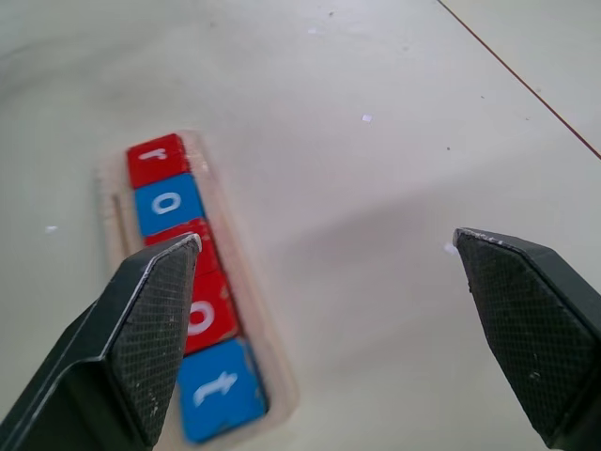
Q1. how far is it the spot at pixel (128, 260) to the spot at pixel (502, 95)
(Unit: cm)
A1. Around 21.9 centimeters.

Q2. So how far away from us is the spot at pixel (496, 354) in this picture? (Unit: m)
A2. I'd say 0.084 meters.

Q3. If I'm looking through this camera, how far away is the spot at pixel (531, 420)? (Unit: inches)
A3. Roughly 2.8 inches from the viewpoint.

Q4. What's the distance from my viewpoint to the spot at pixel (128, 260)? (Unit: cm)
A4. It's roughly 7.5 centimeters from the lens.

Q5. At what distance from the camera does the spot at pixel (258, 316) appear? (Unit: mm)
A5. Somewhere near 158 millimeters.

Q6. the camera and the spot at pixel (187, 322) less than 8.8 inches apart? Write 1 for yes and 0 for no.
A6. 1

